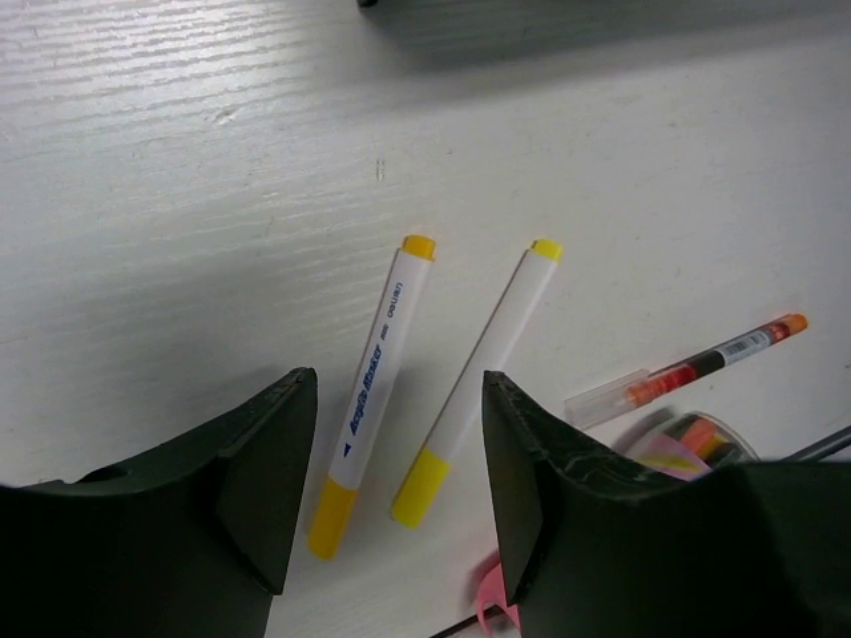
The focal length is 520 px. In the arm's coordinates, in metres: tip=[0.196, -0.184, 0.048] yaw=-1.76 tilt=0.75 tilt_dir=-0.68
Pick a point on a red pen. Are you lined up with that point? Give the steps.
Red pen: pixel (704, 362)
Spot straight below the gripper: (358, 348)
Gap right in the image ≈ 0.165 m
Gap up in the image ≈ -0.024 m
Image right, in the arm's axes = (cos(yaw), sin(yaw)) = (cos(-1.76), sin(-1.76)) = (-0.188, -0.982)
Image up, in the arm's axes = (-sin(yaw), cos(yaw)) = (0.982, -0.188)
Move = gap right × image right + gap up × image up = 0.165 × (-0.188, -0.982) + (-0.024) × (0.982, -0.188) = (-0.055, -0.158) m
New position = tip + move = (0.196, -0.184) + (-0.055, -0.158) = (0.141, -0.342) m
Length of the move = √((-0.055)² + (-0.158)²) = 0.167 m
Lined up (within 0.02 m)? 0.167 ≥ 0.02, so no
